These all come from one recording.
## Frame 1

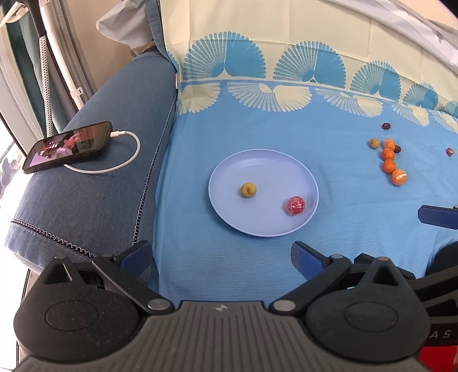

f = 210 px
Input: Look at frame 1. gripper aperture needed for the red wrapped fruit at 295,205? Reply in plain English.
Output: 3.5 cm, roughly.
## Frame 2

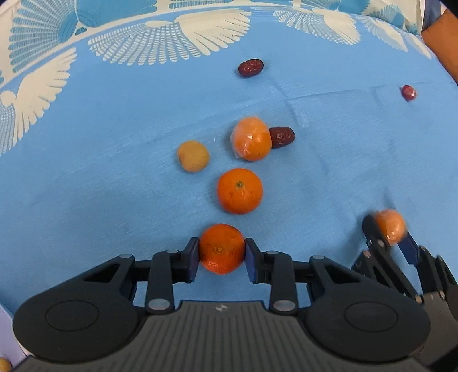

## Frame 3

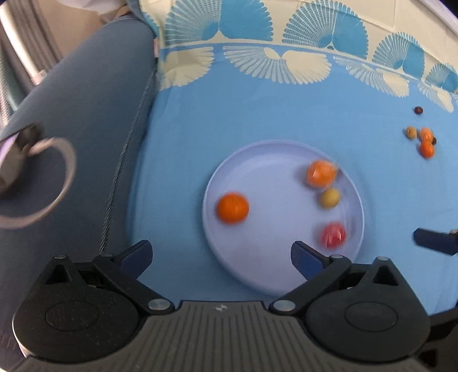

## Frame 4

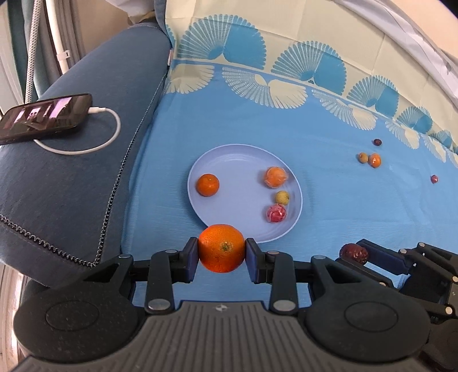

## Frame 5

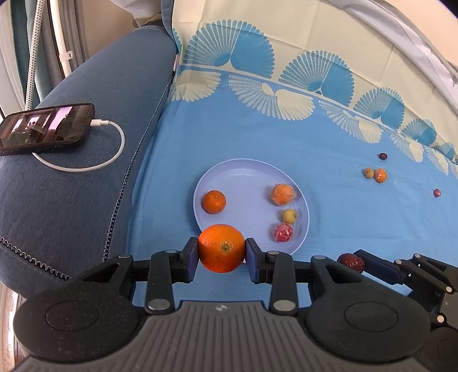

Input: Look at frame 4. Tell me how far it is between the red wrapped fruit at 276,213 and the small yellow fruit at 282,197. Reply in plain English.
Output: About 3.5 cm, straight-line.
